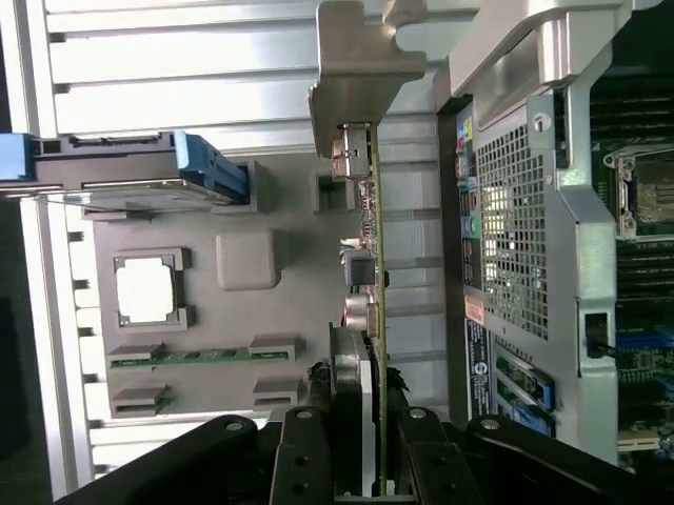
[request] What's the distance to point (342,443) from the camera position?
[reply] 11.8cm.
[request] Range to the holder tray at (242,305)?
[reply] 34.0cm.
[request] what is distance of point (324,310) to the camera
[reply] 34.2cm.
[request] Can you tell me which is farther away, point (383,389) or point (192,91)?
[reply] Point (192,91).
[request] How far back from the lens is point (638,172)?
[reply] 32.2cm.
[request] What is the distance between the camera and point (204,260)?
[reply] 33.6cm.
